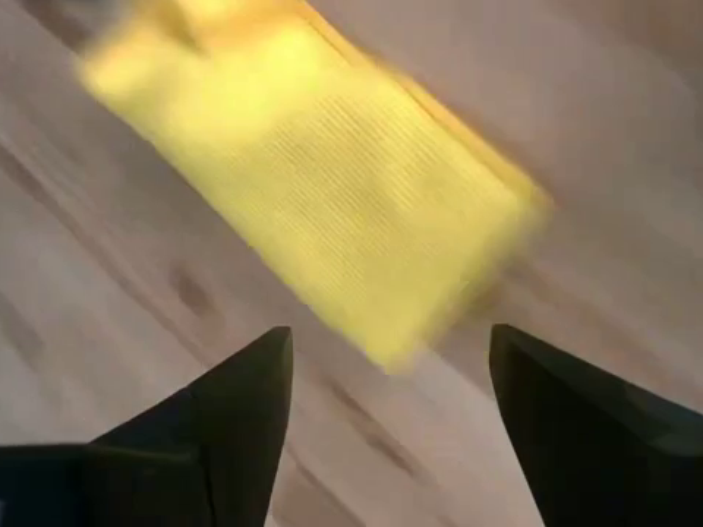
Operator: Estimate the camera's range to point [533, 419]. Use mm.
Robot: That's 84 mm.
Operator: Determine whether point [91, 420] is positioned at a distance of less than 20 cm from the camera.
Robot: no
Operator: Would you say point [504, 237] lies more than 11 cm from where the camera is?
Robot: yes
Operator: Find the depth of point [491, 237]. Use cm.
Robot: Approximately 18.1 cm.
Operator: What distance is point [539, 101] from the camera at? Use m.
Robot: Its depth is about 0.173 m.
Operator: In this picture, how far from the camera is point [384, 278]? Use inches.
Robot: It's roughly 7.6 in from the lens.
